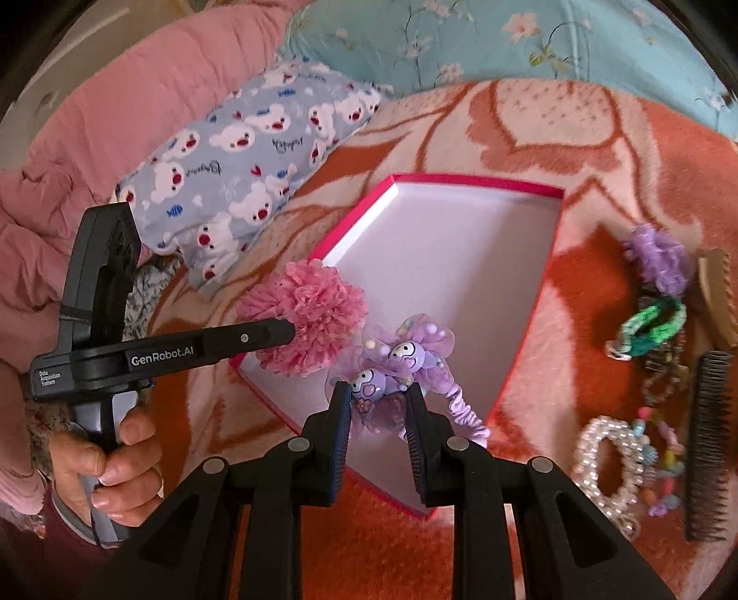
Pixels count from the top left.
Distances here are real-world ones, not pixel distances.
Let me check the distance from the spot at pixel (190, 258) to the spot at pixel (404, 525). 46.7 cm
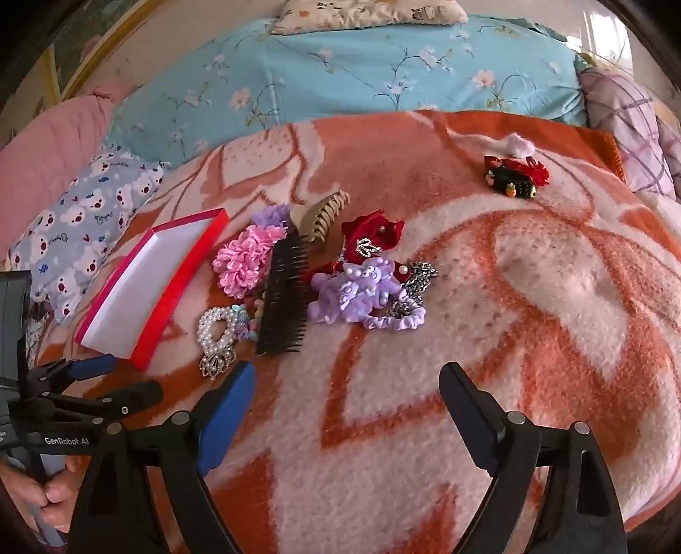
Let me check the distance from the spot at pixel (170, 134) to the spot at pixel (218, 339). 67.3 cm
